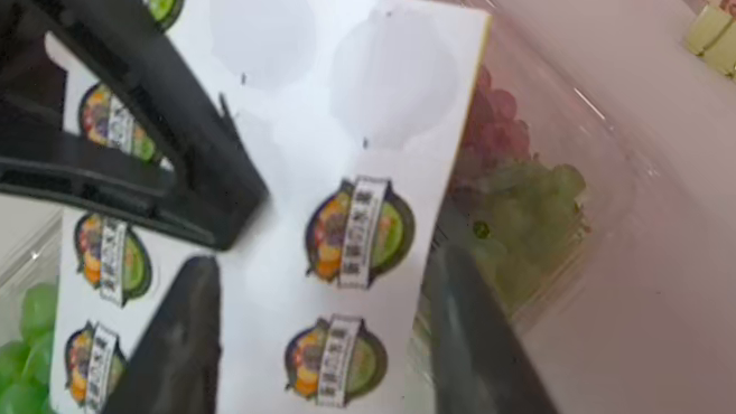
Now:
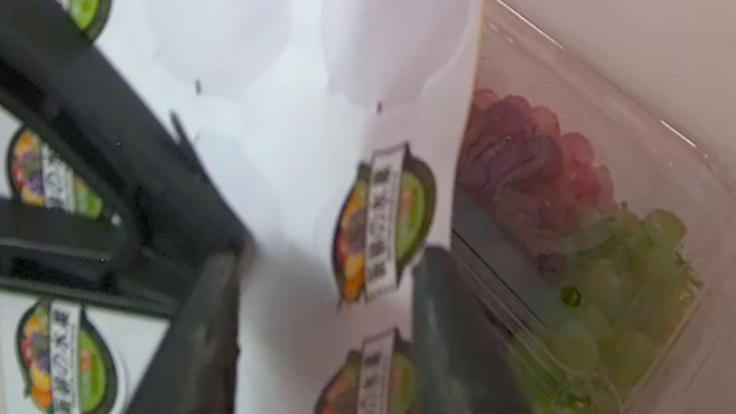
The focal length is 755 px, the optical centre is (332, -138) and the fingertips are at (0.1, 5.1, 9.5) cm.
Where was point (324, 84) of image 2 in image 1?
[328, 108]
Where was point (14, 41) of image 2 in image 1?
[110, 28]
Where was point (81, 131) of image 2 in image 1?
[150, 99]
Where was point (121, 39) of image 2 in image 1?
[186, 34]
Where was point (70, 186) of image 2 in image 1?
[129, 134]
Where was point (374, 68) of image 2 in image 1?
[368, 111]
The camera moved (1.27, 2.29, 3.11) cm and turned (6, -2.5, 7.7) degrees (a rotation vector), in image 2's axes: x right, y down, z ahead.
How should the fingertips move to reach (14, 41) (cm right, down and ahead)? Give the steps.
In image 1: (110, 28)
Lens distortion: small
Corrected for the turn = (110, 28) rotated by (-6, 2.5, -7.7) degrees = (169, 138)
Shift in x = 169 - 14 = 155 px
Pixels from centre = 169 - 332 = -163 px
Depth = (focal length * move right - pixels from centre * move ahead) / shift = (755 * 1.27 - (-163) * 3.11) / 155 = (958.85 - (-506.93)) / 155 = 1465.78 / 155 = 9.5 cm
Right of the camera = (x - centre x) * depth / focal length = (14 - 332) * 9.5 / 755 = -4.0 cm
Down from the camera = (y - centre y) * depth / focal length = (41 - (-138)) * 9.5 / 755 = 2.3 cm
Offset = (right, down, depth) - fingertips = (-4.0, 2.3, 9.5) - (0.1, 5.1, 9.5) = (-4.1, -2.8, 0.0) cm
Would the fingertips close on that exact spot? no
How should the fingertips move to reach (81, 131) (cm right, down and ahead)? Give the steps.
In image 1: (150, 99)
Lens distortion: small
Corrected for the turn = (150, 99) rotated by (-6, 2.5, -7.7) degrees = (217, 208)
Shift in x = 217 - 81 = 136 px
Pixels from centre = 217 - 332 = -115 px
Depth = (focal length * move right - pixels from centre * move ahead) / shift = (755 * 1.27 - (-115) * 3.11) / 136 = (958.85 - (-357.65)) / 136 = 1316.5 / 136 = 9.7 cm
Right of the camera ≈ -3.2 cm
Down from the camera ≈ 3.2 cm
Offset = (right, down, depth) - fingertips = (-3.2, 3.2, 9.7) - (0.1, 5.1, 9.5) = (-3.3, -1.9, 0.2) cm
Would the fingertips close on that exact spot? maybe
